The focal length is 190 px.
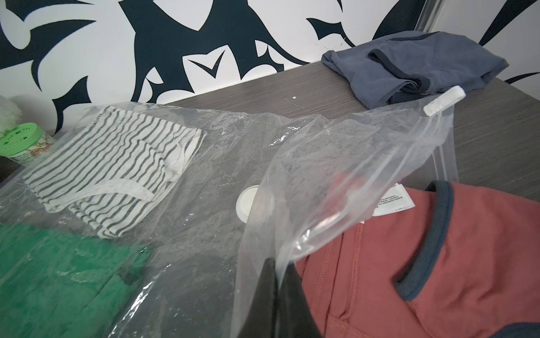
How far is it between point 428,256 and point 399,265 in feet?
0.097

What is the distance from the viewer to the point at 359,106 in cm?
38.0

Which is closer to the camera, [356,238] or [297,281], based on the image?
[297,281]

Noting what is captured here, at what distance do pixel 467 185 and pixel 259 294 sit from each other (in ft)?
1.062

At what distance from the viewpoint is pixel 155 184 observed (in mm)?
301

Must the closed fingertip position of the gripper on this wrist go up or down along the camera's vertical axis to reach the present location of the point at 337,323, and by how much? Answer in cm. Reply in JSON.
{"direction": "down", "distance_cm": 8.6}

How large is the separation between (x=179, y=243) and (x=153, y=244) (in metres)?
0.034

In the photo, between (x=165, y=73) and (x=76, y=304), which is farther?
(x=165, y=73)

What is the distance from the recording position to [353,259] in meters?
0.205

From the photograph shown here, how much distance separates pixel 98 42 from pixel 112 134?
16.7 cm

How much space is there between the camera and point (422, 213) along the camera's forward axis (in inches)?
9.38

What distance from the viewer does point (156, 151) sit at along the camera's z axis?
33.9cm

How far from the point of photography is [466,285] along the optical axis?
0.613ft

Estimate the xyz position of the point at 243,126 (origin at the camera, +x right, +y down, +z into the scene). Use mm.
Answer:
(-59, -70, 372)

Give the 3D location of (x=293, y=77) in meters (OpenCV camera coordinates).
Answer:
(0.050, -0.207, 0.481)

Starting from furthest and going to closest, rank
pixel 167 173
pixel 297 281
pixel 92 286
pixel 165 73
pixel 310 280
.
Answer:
pixel 165 73 > pixel 167 173 > pixel 92 286 > pixel 310 280 > pixel 297 281

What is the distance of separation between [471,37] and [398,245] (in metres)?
0.602

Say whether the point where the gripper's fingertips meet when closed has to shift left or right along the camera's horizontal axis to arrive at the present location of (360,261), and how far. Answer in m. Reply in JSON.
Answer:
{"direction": "right", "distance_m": 0.095}

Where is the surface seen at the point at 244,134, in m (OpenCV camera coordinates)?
(-0.055, -0.052, 0.356)

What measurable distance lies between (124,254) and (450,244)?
38.8 centimetres

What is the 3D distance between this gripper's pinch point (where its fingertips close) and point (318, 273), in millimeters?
123

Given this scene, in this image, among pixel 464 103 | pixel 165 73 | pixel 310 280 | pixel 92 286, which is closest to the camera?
pixel 310 280

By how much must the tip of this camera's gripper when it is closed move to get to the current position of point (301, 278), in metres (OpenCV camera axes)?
(0.029, 0.062, 0.102)

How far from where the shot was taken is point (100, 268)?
0.229 metres

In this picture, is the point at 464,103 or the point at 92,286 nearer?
the point at 92,286

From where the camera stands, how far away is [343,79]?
1.477 ft

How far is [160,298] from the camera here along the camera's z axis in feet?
0.711
